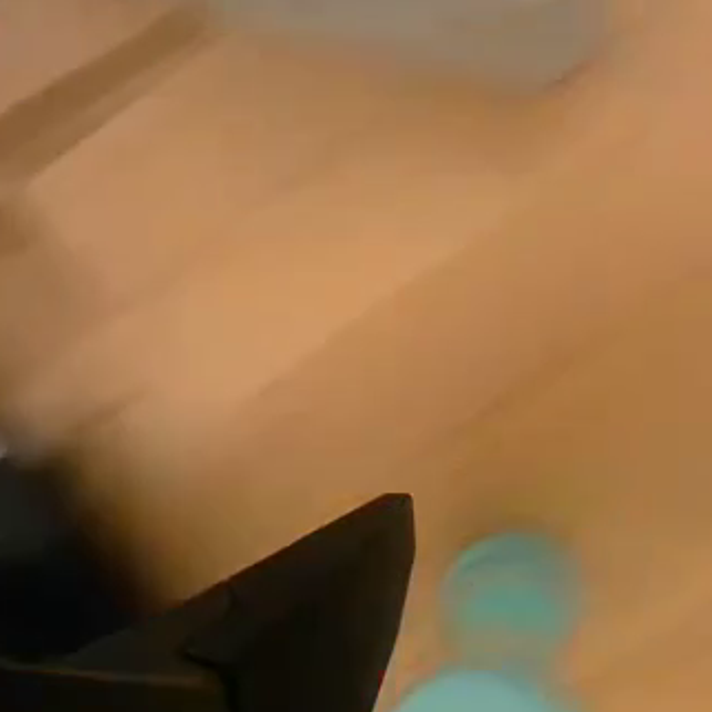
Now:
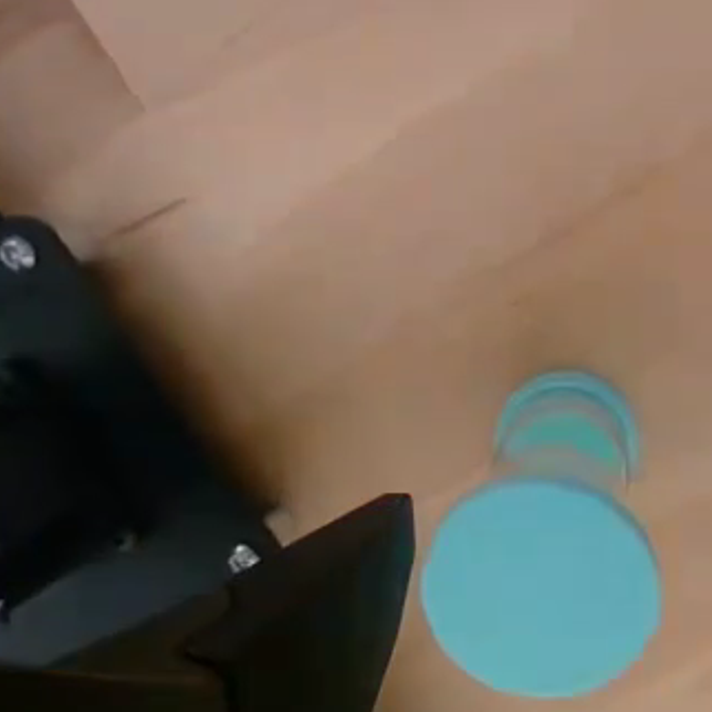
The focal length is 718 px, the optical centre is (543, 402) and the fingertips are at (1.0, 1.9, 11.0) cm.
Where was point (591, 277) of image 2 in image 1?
[527, 444]
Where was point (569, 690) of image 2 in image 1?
out of view
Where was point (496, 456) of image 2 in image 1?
[445, 624]
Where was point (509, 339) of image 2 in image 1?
[456, 501]
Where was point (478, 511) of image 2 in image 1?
[426, 702]
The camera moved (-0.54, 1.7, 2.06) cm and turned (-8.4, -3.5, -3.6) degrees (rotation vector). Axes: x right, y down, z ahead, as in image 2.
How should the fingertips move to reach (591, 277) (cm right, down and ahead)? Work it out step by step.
Match in image 1: (527, 444)
Lens distortion: small
Corrected for the turn = (527, 444) rotated by (8.4, 3.5, 3.6) degrees = (572, 339)
Parallax in y = 339 - 277 = 62 px
Pixels from centre = 339 - 402 = -63 px
Depth = (focal length * move down - pixels from centre * move ahead) / parallax = (718 * 1.7 - (-63) * 2.06) / 62 = (1220.6 - (-129.78)) / 62 = 1350.38 / 62 = 21.8 cm
Right of the camera = (x - centre x) * depth / focal length = (591 - 543) * 21.8 / 718 = 1.5 cm
Down from the camera = (y - centre y) * depth / focal length = (277 - 402) * 21.8 / 718 = -3.8 cm
Offset = (right, down, depth) - fingertips = (1.5, -3.8, 21.8) - (1.0, 1.9, 11.0) = (0.5, -5.7, 10.8) cm
Between the fingers? no
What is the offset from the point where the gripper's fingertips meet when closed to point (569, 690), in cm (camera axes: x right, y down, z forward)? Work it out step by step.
Match in image 1: out of view, so can't triangulate
Depth ≈ 13.4 cm
Right of the camera = (x - centre x) * depth / focal length = (569 - 543) * 13.4 / 718 = 0.5 cm
Down from the camera = (y - centre y) * depth / focal length = (690 - 402) * 13.4 / 718 = 5.4 cm
Offset = (right, down, depth) - fingertips = (0.5, 5.4, 13.4) - (1.0, 1.9, 11.0) = (-0.5, 3.5, 2.4) cm
Between the fingers? no
